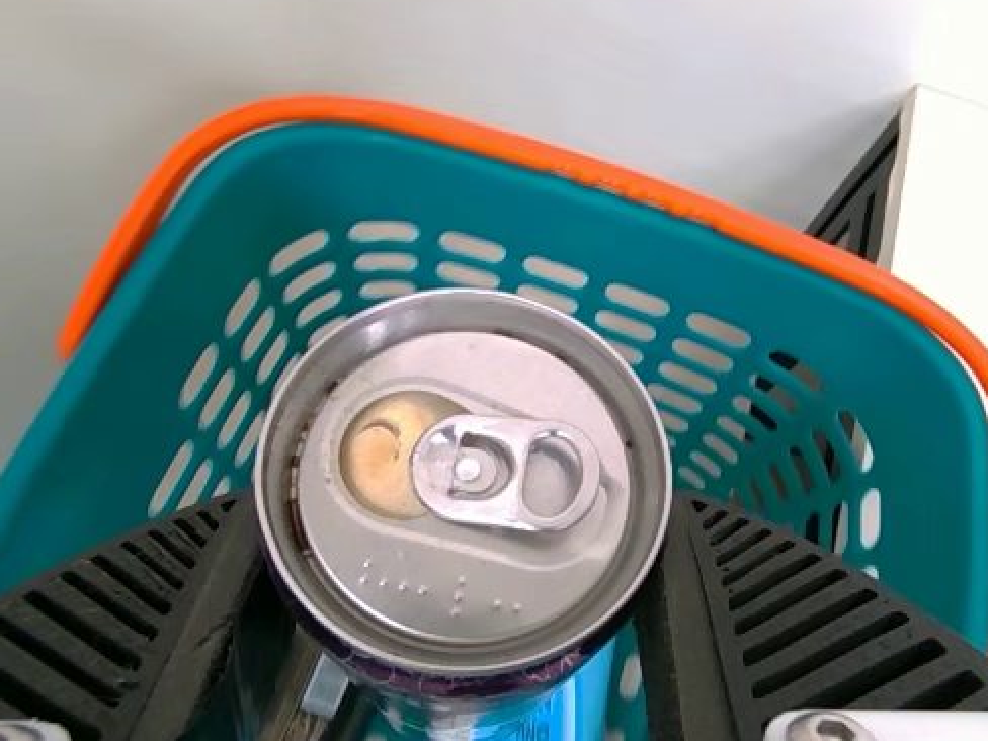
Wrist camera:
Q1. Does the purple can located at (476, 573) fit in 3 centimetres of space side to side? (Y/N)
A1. N

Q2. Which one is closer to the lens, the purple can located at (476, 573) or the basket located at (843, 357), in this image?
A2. The purple can

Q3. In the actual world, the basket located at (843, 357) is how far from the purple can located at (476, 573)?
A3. 22.5 centimetres

